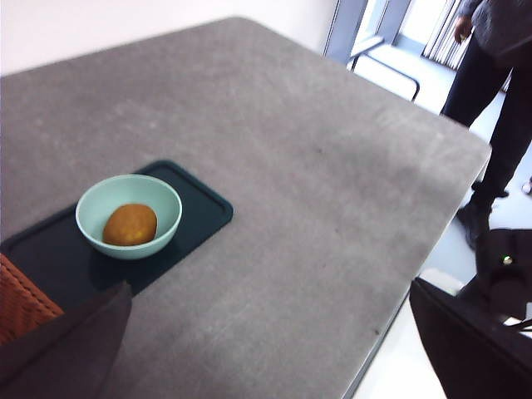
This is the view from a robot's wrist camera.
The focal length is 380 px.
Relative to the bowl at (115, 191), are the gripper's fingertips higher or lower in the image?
lower

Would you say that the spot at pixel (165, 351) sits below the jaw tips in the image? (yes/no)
yes

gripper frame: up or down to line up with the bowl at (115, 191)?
down

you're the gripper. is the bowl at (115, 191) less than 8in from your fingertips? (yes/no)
no

